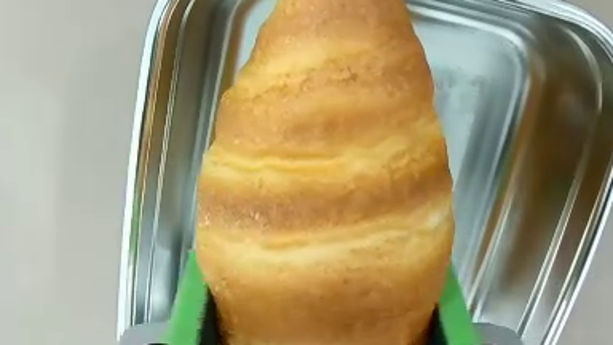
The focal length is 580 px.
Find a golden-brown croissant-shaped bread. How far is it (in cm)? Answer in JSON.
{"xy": [326, 227], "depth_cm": 11.2}
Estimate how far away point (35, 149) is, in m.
0.201
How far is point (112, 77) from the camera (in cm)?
19.2
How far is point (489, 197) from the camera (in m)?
0.198
